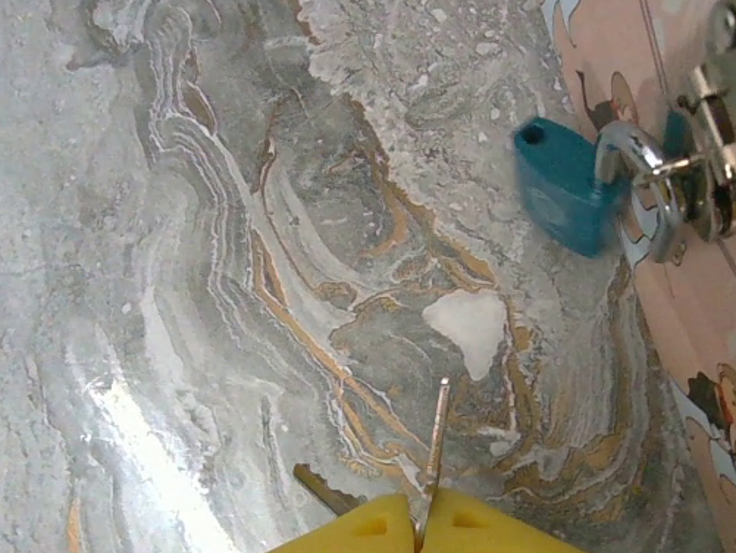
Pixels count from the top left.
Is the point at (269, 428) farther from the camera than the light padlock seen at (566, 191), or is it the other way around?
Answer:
point at (269, 428)
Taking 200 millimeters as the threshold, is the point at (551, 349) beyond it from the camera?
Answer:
No
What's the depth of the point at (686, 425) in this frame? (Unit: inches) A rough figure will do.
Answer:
5
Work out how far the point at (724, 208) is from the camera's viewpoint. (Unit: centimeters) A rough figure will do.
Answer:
7
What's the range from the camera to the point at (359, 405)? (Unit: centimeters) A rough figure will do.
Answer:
14
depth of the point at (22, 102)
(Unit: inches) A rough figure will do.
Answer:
7
